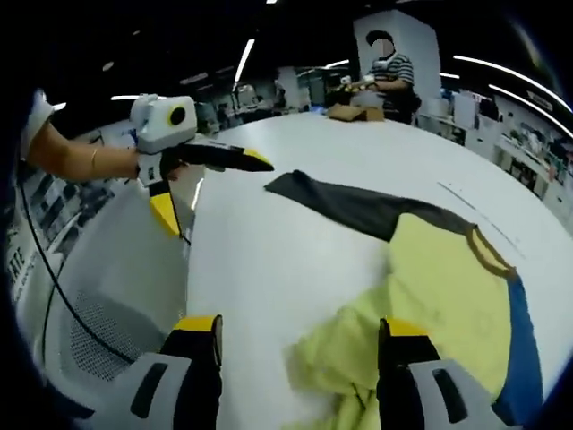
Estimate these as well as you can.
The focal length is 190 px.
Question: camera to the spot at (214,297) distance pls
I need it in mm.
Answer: 223mm.

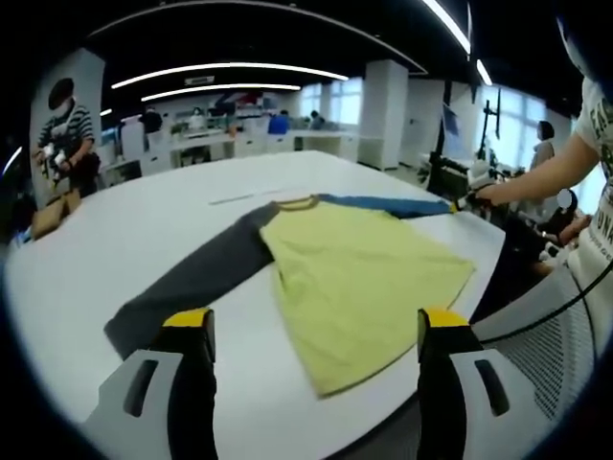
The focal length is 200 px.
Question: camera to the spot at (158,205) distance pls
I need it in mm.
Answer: 494mm.

